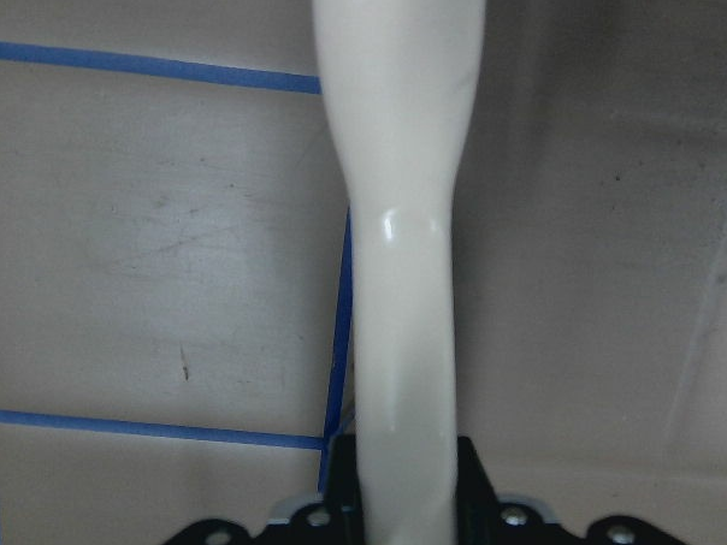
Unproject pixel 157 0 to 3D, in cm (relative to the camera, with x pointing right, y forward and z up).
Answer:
(-11.8, 31.7, 15.6)

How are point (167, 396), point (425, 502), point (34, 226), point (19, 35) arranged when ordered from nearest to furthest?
point (425, 502)
point (19, 35)
point (34, 226)
point (167, 396)

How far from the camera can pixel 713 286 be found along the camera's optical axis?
36.5 cm

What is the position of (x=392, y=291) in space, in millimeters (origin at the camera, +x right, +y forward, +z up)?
(7, 139, -5)

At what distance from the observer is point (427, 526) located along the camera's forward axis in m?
0.137

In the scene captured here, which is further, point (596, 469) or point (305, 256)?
point (596, 469)

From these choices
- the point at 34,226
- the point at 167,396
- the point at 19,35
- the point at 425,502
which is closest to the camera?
the point at 425,502

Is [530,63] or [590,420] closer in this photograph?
[530,63]

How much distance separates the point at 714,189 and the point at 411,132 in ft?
0.972

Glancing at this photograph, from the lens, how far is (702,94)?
334 mm

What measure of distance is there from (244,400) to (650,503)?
0.304 metres

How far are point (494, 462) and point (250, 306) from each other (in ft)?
0.672

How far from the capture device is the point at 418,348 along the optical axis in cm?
13.8

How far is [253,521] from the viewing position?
41.0 cm

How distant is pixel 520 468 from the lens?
0.400 meters

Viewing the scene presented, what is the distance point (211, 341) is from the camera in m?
0.373

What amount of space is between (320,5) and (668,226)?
0.977 feet

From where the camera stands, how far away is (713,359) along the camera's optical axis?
1.241 feet

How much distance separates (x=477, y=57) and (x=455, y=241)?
214mm

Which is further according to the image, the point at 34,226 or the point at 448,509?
the point at 34,226

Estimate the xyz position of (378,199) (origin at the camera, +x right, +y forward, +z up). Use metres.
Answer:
(0.004, 0.142, 0.019)

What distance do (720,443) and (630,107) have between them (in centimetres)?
24.8

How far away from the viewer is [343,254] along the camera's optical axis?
358mm
